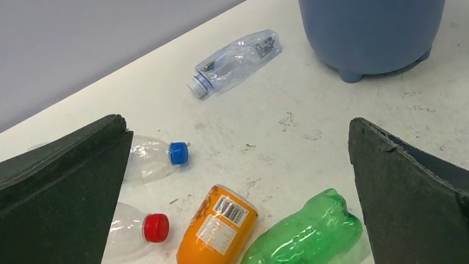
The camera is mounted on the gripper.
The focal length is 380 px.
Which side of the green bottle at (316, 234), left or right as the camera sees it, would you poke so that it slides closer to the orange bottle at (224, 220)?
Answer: right
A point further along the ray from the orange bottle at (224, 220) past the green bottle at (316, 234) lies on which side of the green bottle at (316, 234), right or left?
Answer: right
